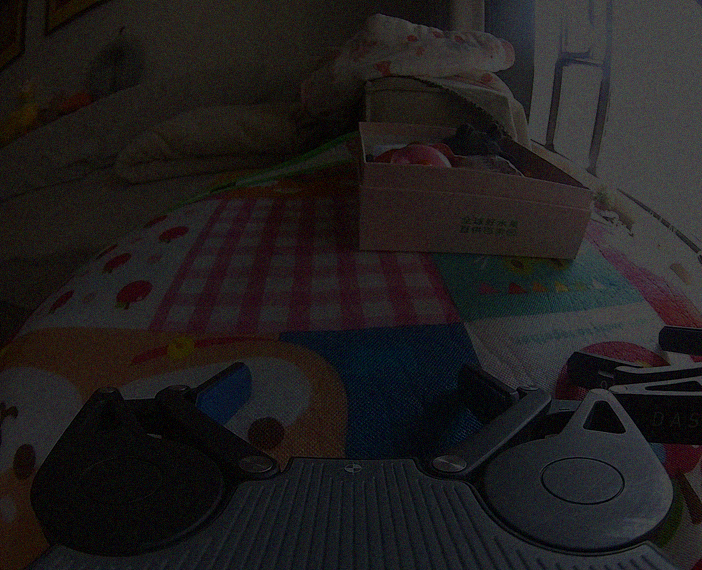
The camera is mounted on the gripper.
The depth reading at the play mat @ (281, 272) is 8.9in.
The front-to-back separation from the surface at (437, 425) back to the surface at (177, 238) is 4.9in.
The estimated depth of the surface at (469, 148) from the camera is 12.1in.
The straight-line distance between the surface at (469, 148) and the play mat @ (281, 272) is 9.3in.
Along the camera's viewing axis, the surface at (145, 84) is 32.6in out.
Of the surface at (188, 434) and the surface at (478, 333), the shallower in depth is the surface at (188, 434).
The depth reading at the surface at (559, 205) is 8.6in.
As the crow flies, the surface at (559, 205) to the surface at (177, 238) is 12.7in.
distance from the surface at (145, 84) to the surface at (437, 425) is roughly 51.7in
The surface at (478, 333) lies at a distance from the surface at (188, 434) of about 6.3in.
